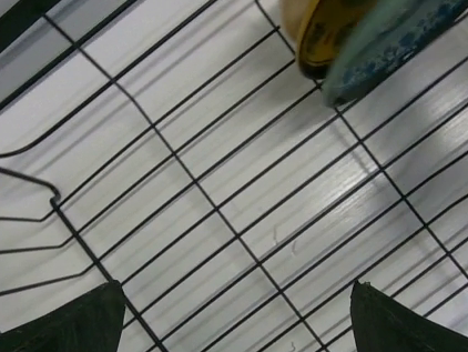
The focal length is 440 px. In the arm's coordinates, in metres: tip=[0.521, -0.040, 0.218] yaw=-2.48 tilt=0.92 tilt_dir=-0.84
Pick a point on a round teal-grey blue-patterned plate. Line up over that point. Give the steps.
Round teal-grey blue-patterned plate: pixel (395, 29)
Where the gripper would land: (268, 274)
Gap right in the picture ≈ 0.075 m
Gap up in the picture ≈ 0.133 m
Picture right, in the arm's axes = (cos(yaw), sin(yaw)) = (cos(-2.48), sin(-2.48)) = (-0.789, -0.614)
Picture up, in the arm's axes = (-sin(yaw), cos(yaw)) = (0.614, -0.789)
Move = gap right * picture right + gap up * picture up = 0.075 * (-0.789, -0.614) + 0.133 * (0.614, -0.789) = (0.022, -0.151) m
Target = tip + move = (0.521, -0.040) + (0.022, -0.151) = (0.543, -0.191) m
Distance to move = sqrt(0.022^2 + (-0.151)^2) = 0.153 m
Lined up before moving (within 0.02 m)? 0.153 >= 0.02, so no
